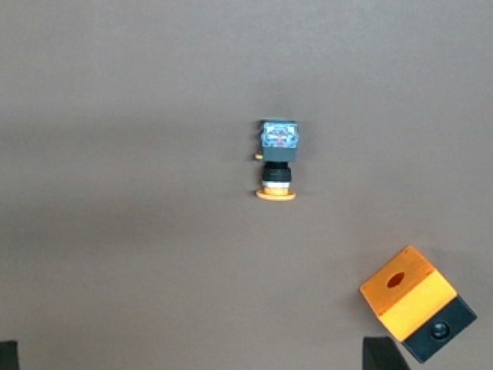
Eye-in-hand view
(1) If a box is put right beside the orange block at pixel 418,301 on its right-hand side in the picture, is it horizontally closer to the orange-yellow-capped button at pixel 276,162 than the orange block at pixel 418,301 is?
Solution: No
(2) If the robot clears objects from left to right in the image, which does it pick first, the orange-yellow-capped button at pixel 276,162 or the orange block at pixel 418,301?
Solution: The orange-yellow-capped button
